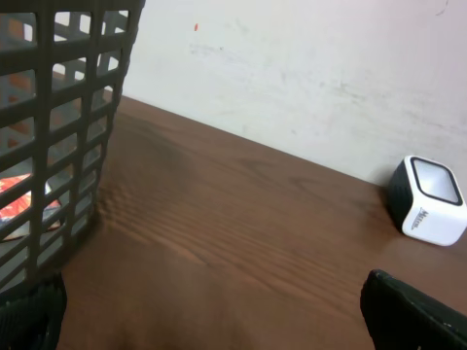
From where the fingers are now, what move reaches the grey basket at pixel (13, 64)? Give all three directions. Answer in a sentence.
You'd move 0.081 m to the left, 0.056 m up and 0.066 m forward.
